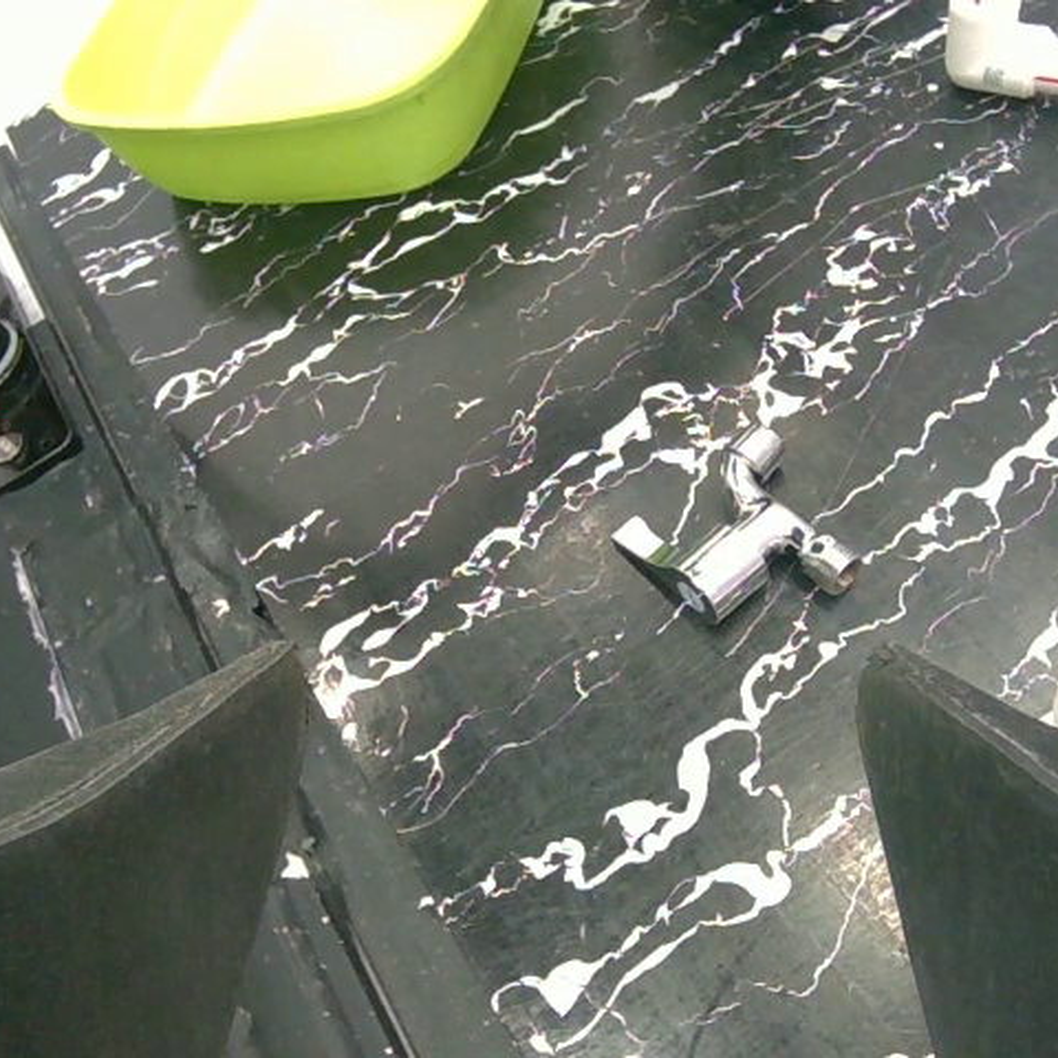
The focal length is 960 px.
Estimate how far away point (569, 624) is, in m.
0.401
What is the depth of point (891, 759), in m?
0.133
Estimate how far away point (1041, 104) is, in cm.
49.8
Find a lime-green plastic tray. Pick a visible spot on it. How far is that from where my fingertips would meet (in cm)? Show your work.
Where the fingertips would meet: pixel (580, 661), depth ≈ 14.9 cm
Lime-green plastic tray: pixel (296, 133), depth ≈ 50.8 cm
Ahead = object depth - fingertip depth = 50.8 - 14.9 = 35.9 cm
Right of the fingertips ≈ -15.6 cm
Down from the fingertips ≈ -23.6 cm
Distance = √(ahead² + right² + down²) = √(35.9² + (-15.6)² + (-23.6)²) = 45.7 cm
